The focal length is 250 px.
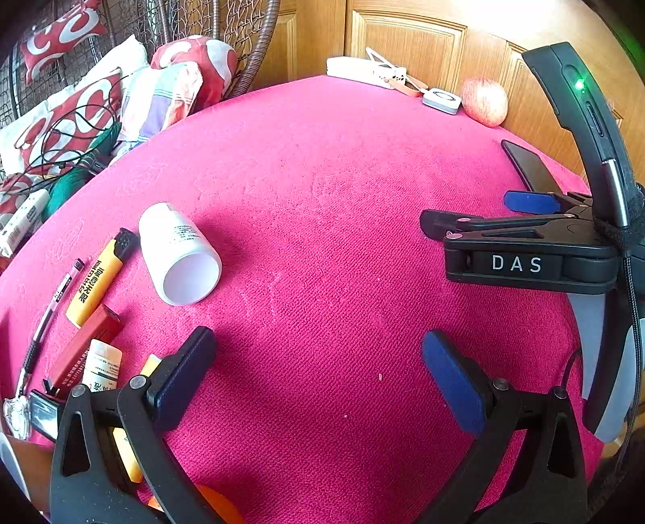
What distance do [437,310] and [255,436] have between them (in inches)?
3.98

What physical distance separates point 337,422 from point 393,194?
14.6 cm

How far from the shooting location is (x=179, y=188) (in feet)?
0.563

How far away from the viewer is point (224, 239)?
0.139 m

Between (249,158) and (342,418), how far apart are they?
0.654 feet

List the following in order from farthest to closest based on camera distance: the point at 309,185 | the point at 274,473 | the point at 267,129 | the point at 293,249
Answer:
the point at 267,129
the point at 309,185
the point at 293,249
the point at 274,473

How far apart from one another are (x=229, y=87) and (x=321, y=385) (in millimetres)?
415

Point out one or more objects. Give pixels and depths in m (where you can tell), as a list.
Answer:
- small vial [103,369]
- pen [53,306]
- red box [83,351]
- white bottle [177,254]: 0.094 m
- yellow lighter [97,282]
- pink-covered counter [323,242]: 0.138 m

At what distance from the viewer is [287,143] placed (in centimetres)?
21.1

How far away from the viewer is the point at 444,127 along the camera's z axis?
26.2cm

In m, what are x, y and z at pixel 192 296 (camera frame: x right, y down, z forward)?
(-0.062, 0.016, 0.110)

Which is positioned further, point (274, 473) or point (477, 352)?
point (477, 352)

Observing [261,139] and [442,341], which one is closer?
[442,341]

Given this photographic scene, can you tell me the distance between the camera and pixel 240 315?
11.1 cm

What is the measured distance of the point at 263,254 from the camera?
132 millimetres

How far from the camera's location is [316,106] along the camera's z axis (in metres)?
0.275

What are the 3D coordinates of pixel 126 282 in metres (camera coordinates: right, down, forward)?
(-0.119, 0.012, 0.119)

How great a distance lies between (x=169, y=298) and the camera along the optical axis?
100 millimetres
